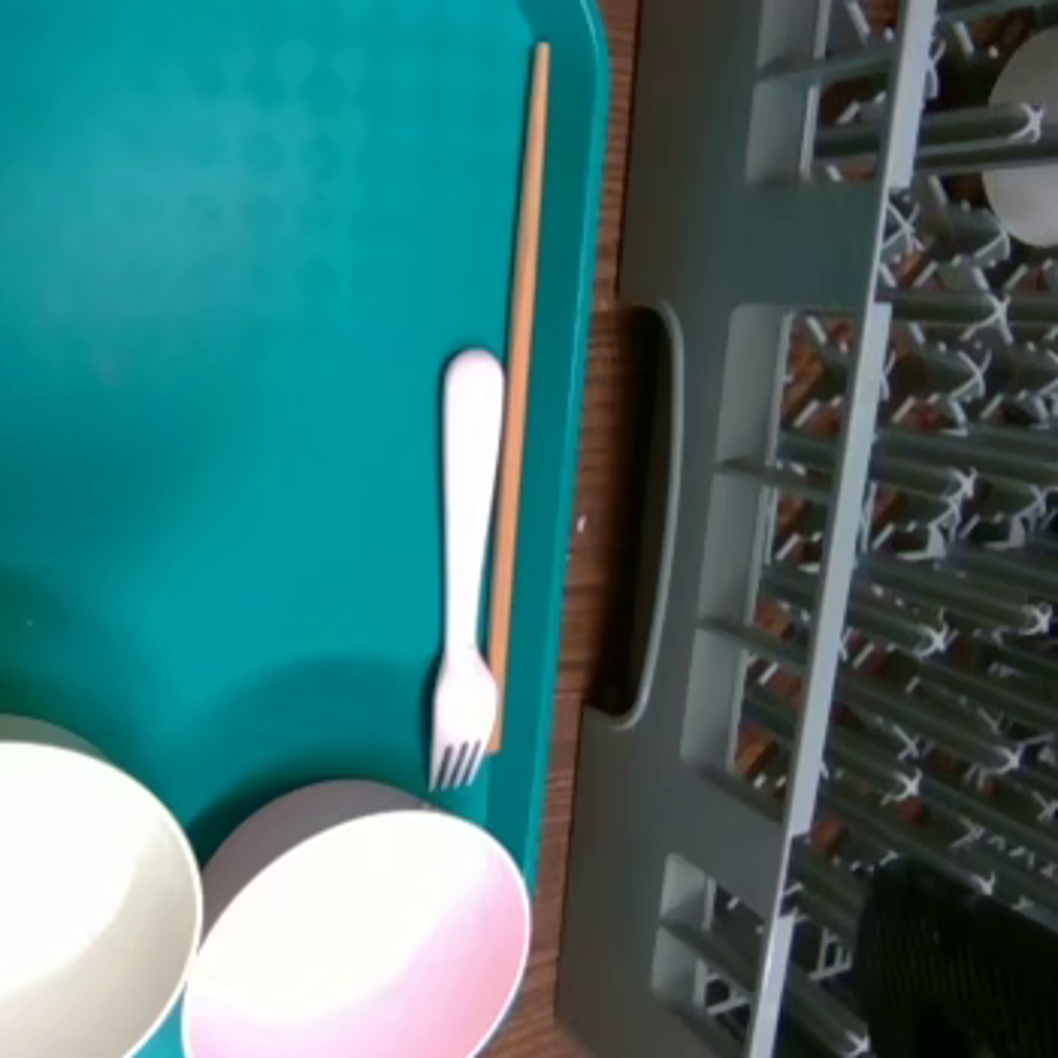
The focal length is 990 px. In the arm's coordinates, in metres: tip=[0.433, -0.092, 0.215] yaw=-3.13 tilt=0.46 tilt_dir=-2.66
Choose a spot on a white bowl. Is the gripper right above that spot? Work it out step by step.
White bowl: at (49, 850)
Spot straight below the gripper: (90, 488)
Gap right in the image: about -0.021 m
Gap up in the image: about -0.111 m
Image right, in the arm's axes = (cos(yaw), sin(yaw)) = (cos(-3.13), sin(-3.13)) = (-1.000, -0.012)
Image up, in the arm's axes = (-sin(yaw), cos(yaw)) = (0.012, -1.000)
Move = gap right * image right + gap up * image up = -0.021 * (-1.000, -0.012) + (-0.111) * (0.012, -1.000) = (0.020, 0.111) m
New position = tip + move = (0.433, -0.092) + (0.020, 0.111) = (0.453, 0.019) m
Length of the move = sqrt(0.020^2 + 0.111^2) = 0.113 m
Lined up (within 0.02 m)? 0.113 >= 0.02, so no
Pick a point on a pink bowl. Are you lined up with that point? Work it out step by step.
Pink bowl: at (367, 902)
Spot straight below the gripper: (90, 488)
Gap right in the image: about 0.087 m
Gap up in the image: about -0.161 m
Image right, in the arm's axes = (cos(yaw), sin(yaw)) = (cos(-3.13), sin(-3.13)) = (-1.000, -0.012)
Image up, in the arm's axes = (-sin(yaw), cos(yaw)) = (0.012, -1.000)
Move = gap right * image right + gap up * image up = 0.087 * (-1.000, -0.012) + (-0.161) * (0.012, -1.000) = (-0.089, 0.160) m
New position = tip + move = (0.433, -0.092) + (-0.089, 0.160) = (0.344, 0.068) m
Length of the move = sqrt((-0.089)^2 + 0.160^2) = 0.183 m
Lined up (within 0.02 m)? 0.183 >= 0.02, so no
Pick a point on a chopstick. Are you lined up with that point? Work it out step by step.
Chopstick: at (542, 55)
Spot straight below the gripper: (90, 488)
Gap right in the image: about 0.142 m
Gap up in the image: about 0.128 m
Image right, in the arm's axes = (cos(yaw), sin(yaw)) = (cos(-3.13), sin(-3.13)) = (-1.000, -0.012)
Image up, in the arm's axes = (-sin(yaw), cos(yaw)) = (0.012, -1.000)
Move = gap right * image right + gap up * image up = 0.142 * (-1.000, -0.012) + 0.128 * (0.012, -1.000) = (-0.140, -0.130) m
New position = tip + move = (0.433, -0.092) + (-0.140, -0.130) = (0.293, -0.222) m
Length of the move = sqrt((-0.140)^2 + (-0.130)^2) = 0.191 m
Lined up (within 0.02 m)? 0.191 >= 0.02, so no
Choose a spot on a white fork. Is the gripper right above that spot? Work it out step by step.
White fork: at (473, 376)
Spot straight below the gripper: (90, 488)
Gap right in the image: about 0.120 m
Gap up in the image: about 0.030 m
Image right, in the arm's axes = (cos(yaw), sin(yaw)) = (cos(-3.13), sin(-3.13)) = (-1.000, -0.012)
Image up, in the arm's axes = (-sin(yaw), cos(yaw)) = (0.012, -1.000)
Move = gap right * image right + gap up * image up = 0.120 * (-1.000, -0.012) + 0.030 * (0.012, -1.000) = (-0.120, -0.031) m
New position = tip + move = (0.433, -0.092) + (-0.120, -0.031) = (0.313, -0.123) m
Length of the move = sqrt((-0.120)^2 + (-0.031)^2) = 0.124 m
Lined up (within 0.02 m)? 0.124 >= 0.02, so no
